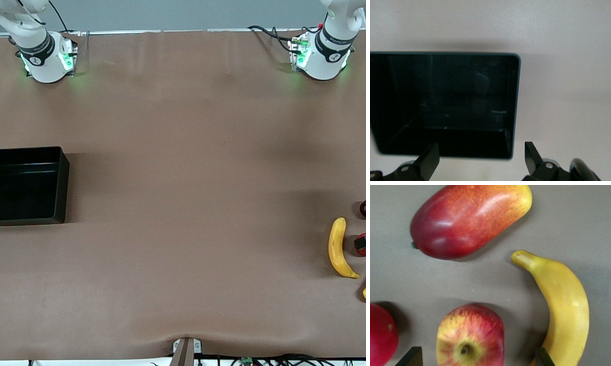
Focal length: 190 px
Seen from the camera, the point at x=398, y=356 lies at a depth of 9.2 inches.
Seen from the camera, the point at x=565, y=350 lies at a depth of 7.2 inches.
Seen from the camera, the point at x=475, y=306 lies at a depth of 7.4 inches.
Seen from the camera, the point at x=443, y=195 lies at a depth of 6.7 inches.
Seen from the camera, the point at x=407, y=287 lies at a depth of 9.0 inches.
